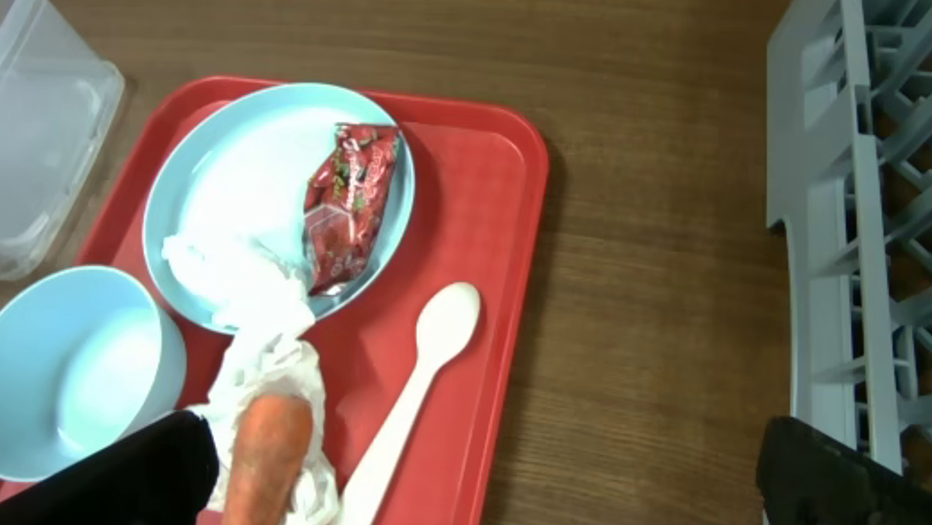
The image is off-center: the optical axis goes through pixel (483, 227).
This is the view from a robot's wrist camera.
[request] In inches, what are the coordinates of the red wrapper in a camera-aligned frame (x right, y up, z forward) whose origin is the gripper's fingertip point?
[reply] (-3.4, 2.2, 11.1)
